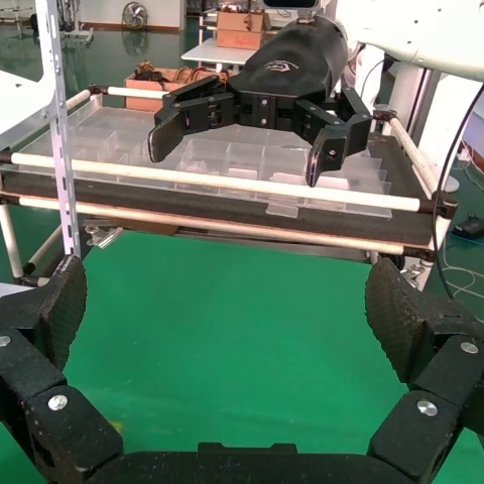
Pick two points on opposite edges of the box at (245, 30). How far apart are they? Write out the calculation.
Actual size ≈ 43.8 cm
Opposite edges: (218, 30), (264, 31)
Size in the image = √((264 − 218)² + (31 − 30)²) = 46 px
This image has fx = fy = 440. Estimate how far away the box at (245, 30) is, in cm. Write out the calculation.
Depth = focal length × actual size / size in the image = 440 × 43.8 / 46 = 419.0 cm
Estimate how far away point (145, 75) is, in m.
1.963
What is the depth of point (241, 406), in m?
0.565
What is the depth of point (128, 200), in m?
1.145
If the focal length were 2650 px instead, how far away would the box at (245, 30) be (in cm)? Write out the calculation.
Depth = focal length × actual size / size in the image = 2650 × 43.8 / 46 = 2523.3 cm
